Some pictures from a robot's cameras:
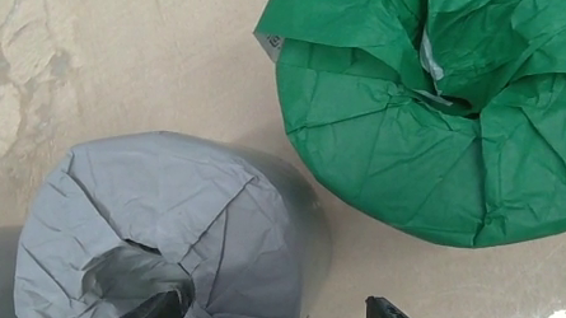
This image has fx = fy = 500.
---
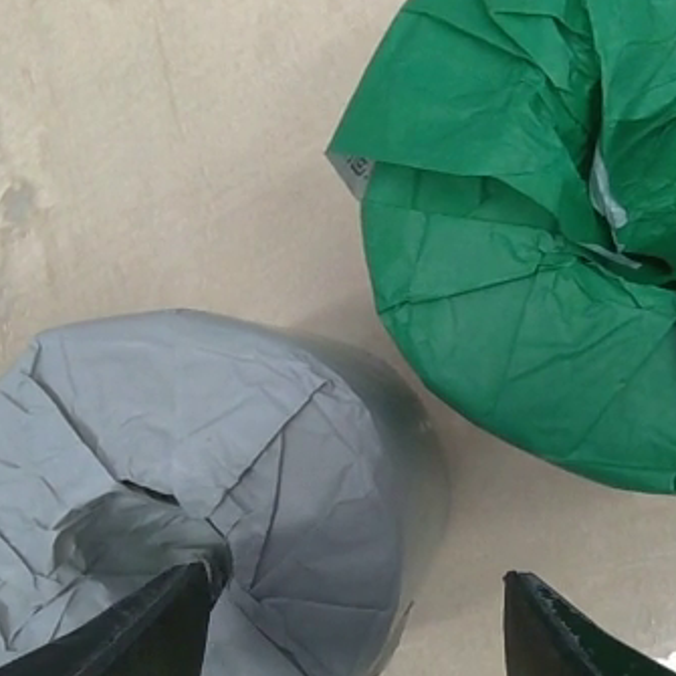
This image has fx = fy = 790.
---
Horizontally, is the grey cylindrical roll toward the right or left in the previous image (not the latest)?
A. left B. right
A
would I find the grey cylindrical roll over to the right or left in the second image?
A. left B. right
A
